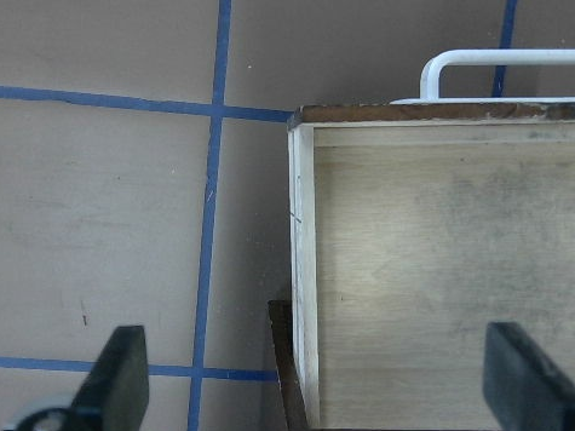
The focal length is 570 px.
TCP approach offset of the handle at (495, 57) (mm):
207
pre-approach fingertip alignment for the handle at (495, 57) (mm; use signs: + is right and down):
[118, -80]
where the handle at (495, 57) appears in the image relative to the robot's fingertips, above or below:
above
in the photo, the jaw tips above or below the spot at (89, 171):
below
